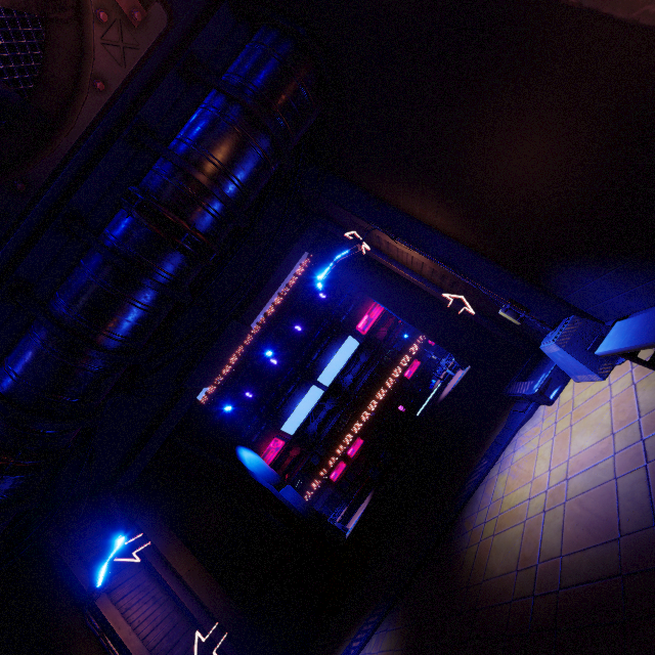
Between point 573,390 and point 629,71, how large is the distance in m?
5.75

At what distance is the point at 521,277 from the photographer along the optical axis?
8023mm

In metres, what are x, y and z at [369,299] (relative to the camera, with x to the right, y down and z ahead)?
(3.50, -2.32, 27.02)

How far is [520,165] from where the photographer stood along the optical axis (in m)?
5.22

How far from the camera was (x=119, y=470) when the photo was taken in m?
12.1

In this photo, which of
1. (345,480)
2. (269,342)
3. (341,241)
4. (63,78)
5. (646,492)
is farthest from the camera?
(269,342)

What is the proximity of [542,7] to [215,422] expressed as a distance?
85.9 feet

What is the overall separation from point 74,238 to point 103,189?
1.09m

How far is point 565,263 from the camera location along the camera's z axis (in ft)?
21.6

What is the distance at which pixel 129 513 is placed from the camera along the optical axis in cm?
1176

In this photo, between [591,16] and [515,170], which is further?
[515,170]

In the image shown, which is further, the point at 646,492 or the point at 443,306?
the point at 443,306

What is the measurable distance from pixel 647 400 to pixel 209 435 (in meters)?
23.1

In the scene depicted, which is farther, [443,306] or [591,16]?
[443,306]

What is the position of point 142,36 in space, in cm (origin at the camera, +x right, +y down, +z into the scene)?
(-249, -392, 441)

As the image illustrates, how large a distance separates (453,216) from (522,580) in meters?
6.88

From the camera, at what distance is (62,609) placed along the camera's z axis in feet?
28.0

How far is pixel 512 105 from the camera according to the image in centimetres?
447

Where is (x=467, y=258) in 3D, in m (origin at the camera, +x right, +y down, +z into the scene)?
(3.58, -1.77, 8.38)

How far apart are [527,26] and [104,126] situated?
631 cm

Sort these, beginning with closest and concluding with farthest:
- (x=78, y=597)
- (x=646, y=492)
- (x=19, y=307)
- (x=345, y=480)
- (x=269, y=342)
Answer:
(x=646, y=492)
(x=19, y=307)
(x=78, y=597)
(x=345, y=480)
(x=269, y=342)

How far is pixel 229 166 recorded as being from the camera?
5871mm

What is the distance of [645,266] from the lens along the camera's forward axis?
5.38 metres
